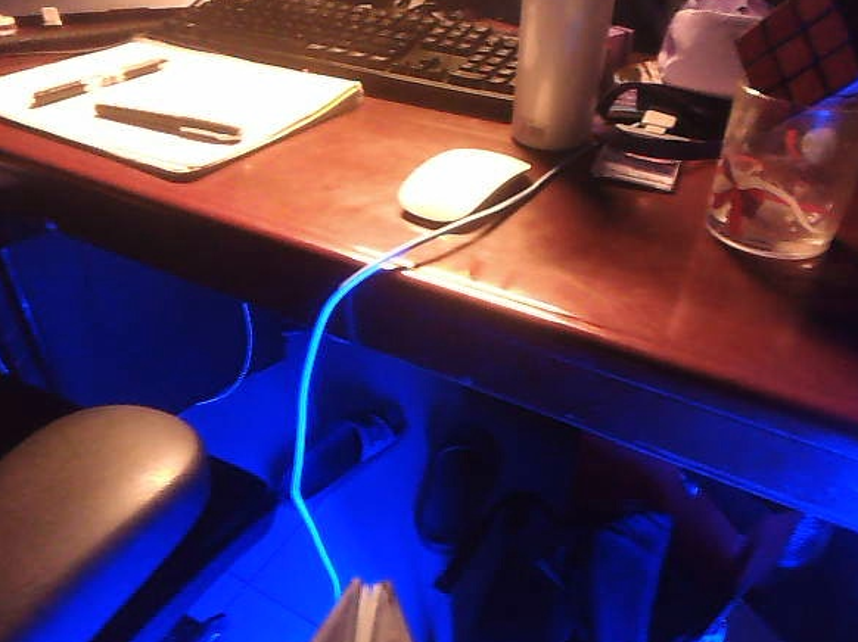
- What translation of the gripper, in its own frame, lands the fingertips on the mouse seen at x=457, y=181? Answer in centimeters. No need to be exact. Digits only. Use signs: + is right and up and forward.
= [2, -6, 38]
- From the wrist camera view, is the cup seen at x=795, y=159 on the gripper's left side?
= No
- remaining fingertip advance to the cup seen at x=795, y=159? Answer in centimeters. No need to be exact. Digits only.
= 30
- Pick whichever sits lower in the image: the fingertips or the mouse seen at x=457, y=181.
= The fingertips
